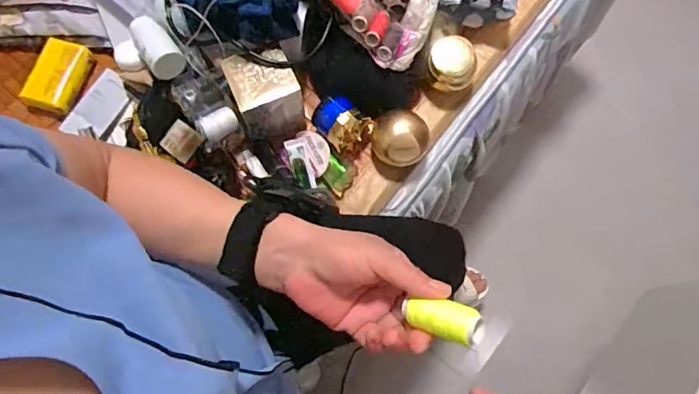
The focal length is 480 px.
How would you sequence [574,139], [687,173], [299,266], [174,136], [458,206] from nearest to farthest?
[299,266] → [174,136] → [458,206] → [687,173] → [574,139]

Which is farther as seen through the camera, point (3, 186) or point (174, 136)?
point (174, 136)

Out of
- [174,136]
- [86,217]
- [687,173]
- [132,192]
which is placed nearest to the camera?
[86,217]

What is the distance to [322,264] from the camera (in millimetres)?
337

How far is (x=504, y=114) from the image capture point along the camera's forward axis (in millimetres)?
749

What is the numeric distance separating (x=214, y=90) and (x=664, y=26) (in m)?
1.450

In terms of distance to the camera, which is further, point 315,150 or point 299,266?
point 315,150

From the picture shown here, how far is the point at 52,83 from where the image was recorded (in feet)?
2.215

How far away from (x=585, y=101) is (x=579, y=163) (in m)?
0.210

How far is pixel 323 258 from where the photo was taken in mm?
337

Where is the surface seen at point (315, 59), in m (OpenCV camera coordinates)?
(-0.047, -0.189, 0.667)

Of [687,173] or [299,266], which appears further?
[687,173]

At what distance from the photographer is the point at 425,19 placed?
63.9 centimetres

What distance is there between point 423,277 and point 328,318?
7.7 cm

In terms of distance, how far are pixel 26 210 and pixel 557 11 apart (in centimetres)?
76.3

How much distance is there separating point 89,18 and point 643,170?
61.48 inches

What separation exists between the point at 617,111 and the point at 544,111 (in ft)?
1.233

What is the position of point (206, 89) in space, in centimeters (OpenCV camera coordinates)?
(-18.3, -13.7, 61.7)

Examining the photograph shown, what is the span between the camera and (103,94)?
0.665 m

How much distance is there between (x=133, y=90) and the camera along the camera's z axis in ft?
2.098

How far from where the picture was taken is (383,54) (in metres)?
0.617

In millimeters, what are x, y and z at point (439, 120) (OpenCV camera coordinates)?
(127, -108, 683)

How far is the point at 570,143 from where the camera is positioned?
167.9 centimetres
